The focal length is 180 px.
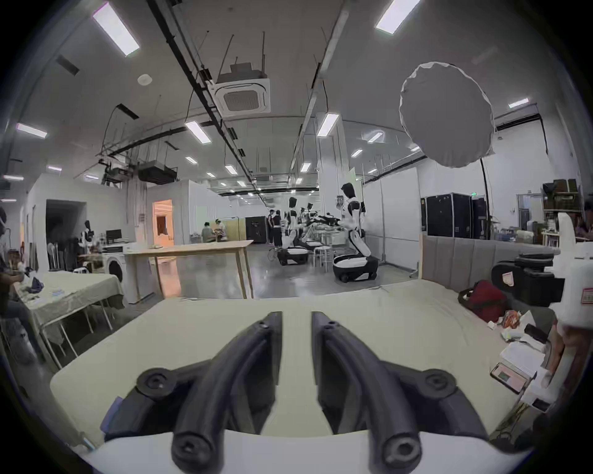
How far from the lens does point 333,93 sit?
4.24 meters

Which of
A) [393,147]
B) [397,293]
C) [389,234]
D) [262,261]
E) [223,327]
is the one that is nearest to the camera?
[223,327]

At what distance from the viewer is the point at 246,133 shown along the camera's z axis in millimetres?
6535

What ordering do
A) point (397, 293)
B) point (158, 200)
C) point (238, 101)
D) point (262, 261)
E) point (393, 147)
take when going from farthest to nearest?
1. point (393, 147)
2. point (158, 200)
3. point (262, 261)
4. point (238, 101)
5. point (397, 293)

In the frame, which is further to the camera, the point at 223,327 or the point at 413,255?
the point at 413,255

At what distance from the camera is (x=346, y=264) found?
256.0 cm

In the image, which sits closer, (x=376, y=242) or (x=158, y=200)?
(x=376, y=242)

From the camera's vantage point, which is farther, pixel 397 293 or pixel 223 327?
pixel 397 293

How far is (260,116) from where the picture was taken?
5.45 metres

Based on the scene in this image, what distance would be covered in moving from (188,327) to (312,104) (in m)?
5.21

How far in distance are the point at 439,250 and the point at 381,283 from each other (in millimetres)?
1562

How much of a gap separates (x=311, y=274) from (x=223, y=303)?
230.3 cm

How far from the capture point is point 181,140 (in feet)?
19.52

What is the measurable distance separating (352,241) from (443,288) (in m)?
1.82

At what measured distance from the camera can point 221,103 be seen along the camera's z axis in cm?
239.6

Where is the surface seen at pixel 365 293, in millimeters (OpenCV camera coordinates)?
(460, 376, 1083)

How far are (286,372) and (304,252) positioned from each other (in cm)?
345.0

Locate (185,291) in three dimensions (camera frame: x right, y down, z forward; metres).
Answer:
(-1.843, 0.889, 2.450)

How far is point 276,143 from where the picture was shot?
7.72 meters

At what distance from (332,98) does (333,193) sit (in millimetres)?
3381

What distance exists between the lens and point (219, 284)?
2.87 metres

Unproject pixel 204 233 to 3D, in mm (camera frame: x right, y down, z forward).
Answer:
(-3432, -142, 5976)

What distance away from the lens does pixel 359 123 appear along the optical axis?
6.07 meters
